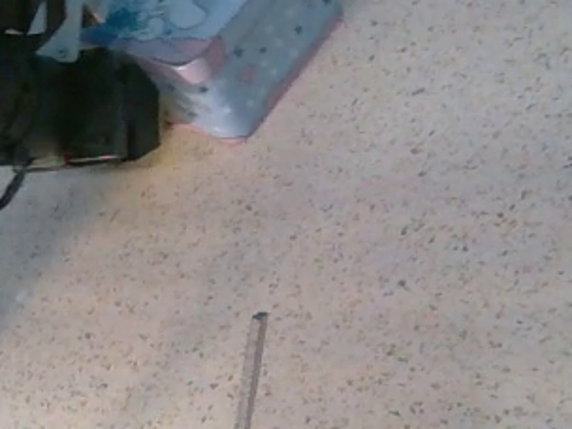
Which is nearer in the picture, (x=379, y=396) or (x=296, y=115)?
(x=379, y=396)

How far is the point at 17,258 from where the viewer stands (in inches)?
19.51

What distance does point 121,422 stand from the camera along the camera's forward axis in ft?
1.276

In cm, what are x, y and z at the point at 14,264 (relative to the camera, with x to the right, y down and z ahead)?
(-18.8, 3.4, 49.4)

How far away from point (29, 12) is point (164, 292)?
0.573ft

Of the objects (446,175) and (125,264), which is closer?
(446,175)

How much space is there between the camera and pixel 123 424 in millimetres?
388

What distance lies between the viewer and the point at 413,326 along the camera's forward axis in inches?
14.21

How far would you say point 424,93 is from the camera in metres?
0.445

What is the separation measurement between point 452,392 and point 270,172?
18.0 cm

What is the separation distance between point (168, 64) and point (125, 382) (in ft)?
0.600

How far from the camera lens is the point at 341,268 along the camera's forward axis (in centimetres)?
39.5

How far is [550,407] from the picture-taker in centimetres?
31.7

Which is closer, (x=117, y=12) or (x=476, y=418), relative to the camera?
(x=476, y=418)

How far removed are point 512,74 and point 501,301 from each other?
0.143 metres

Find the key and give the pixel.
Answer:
(247, 399)

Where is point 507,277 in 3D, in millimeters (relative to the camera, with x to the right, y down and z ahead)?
(104, 30, 359)

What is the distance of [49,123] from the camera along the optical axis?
39.0cm
